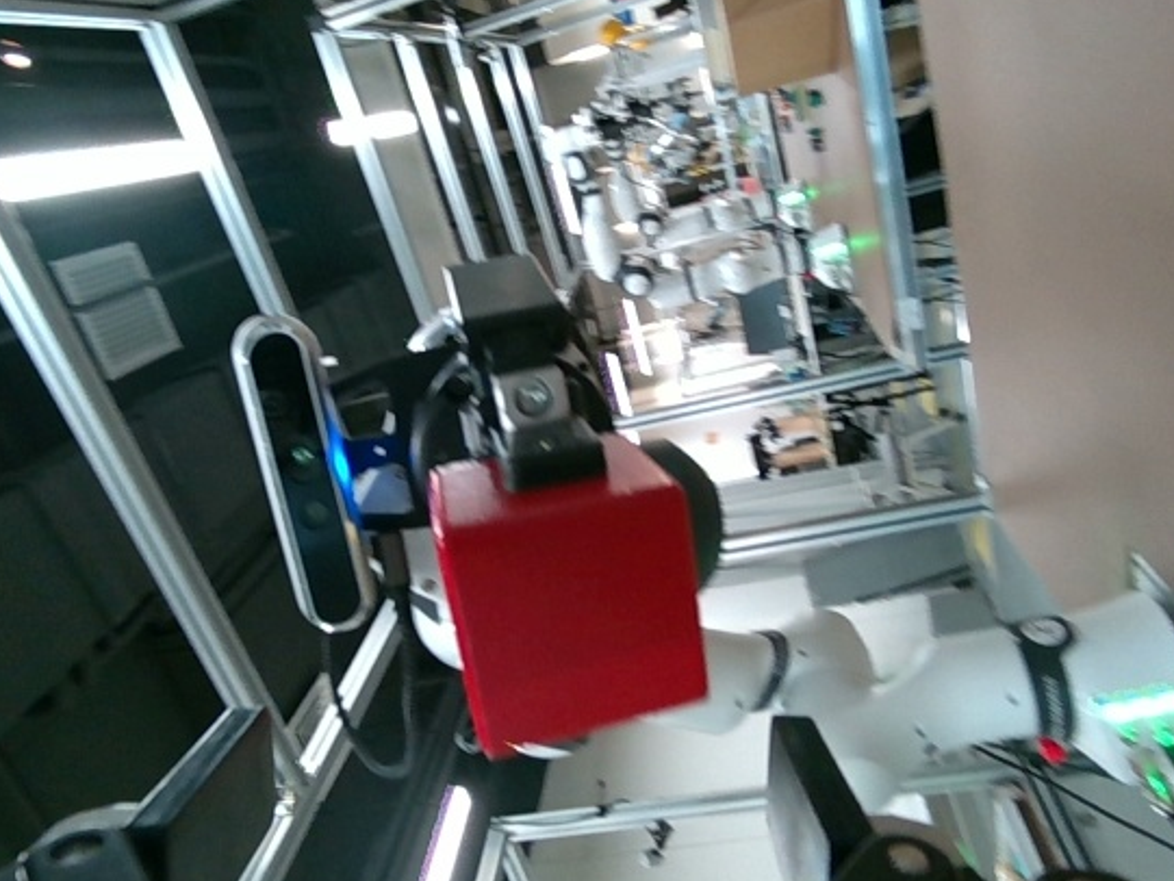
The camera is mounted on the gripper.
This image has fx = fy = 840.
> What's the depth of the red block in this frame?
172 mm
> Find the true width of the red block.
50 mm
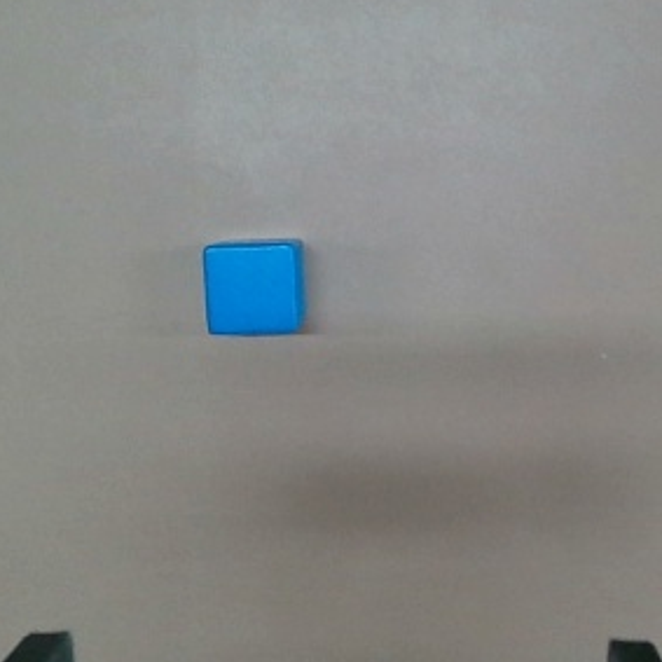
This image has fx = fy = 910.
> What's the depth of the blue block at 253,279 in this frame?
493 mm
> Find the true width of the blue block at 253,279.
52 mm
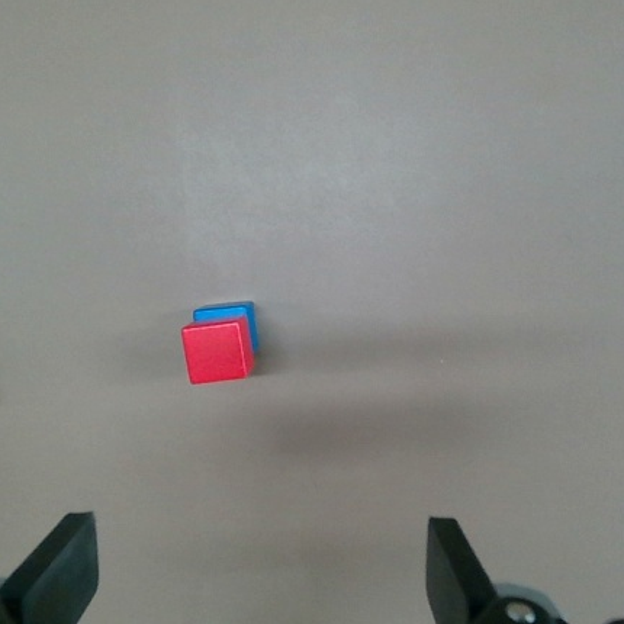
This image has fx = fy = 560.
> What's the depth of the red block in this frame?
464 mm
